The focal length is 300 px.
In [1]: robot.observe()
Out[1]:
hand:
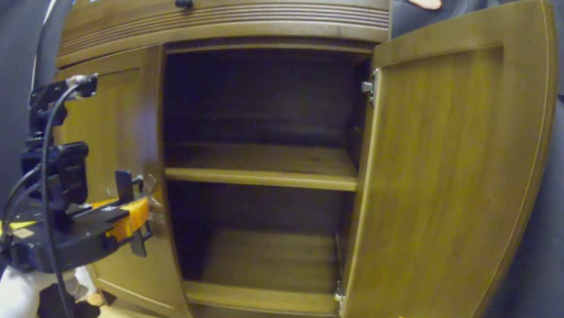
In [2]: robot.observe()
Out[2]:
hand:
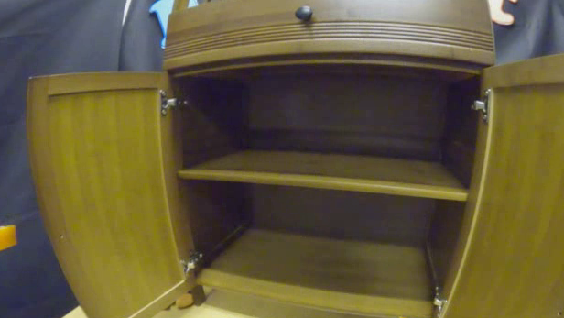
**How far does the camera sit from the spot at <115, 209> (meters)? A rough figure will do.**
0.44

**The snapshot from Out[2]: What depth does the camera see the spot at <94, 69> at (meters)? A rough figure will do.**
0.84

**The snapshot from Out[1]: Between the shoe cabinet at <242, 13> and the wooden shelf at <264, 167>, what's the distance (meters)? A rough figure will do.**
0.28

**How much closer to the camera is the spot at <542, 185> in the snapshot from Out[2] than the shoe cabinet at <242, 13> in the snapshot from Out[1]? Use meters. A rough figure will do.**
0.16

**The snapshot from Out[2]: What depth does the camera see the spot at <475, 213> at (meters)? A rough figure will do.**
0.36

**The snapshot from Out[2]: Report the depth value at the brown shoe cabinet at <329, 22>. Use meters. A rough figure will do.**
0.41

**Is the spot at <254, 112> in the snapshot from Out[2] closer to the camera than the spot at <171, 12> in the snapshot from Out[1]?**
Nope.

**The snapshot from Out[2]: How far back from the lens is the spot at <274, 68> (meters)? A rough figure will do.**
0.51

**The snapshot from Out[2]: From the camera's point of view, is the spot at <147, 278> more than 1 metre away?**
Nope.

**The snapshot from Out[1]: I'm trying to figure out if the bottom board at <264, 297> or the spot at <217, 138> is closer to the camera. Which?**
bottom board at <264, 297>

